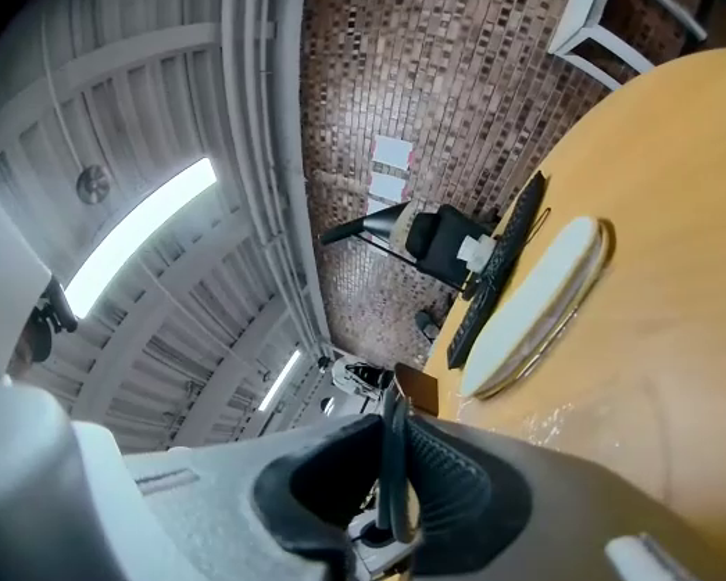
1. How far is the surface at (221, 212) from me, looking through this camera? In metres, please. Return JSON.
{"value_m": 2.010}
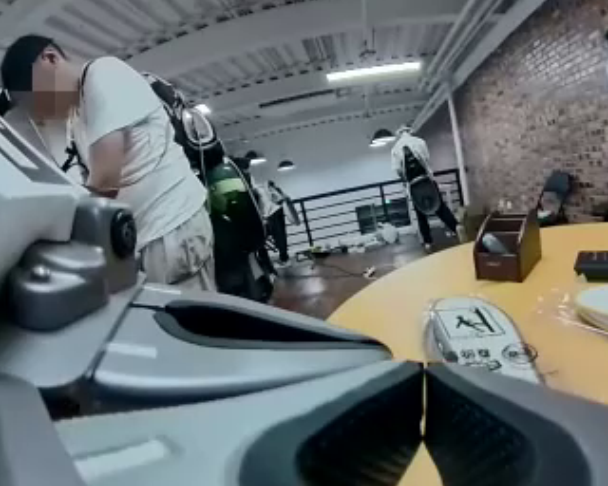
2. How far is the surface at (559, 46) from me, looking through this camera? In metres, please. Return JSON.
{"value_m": 1.371}
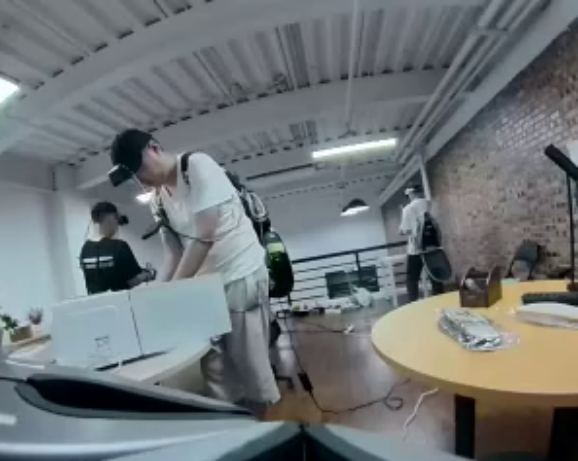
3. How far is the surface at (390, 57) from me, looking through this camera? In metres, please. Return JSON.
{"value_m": 3.014}
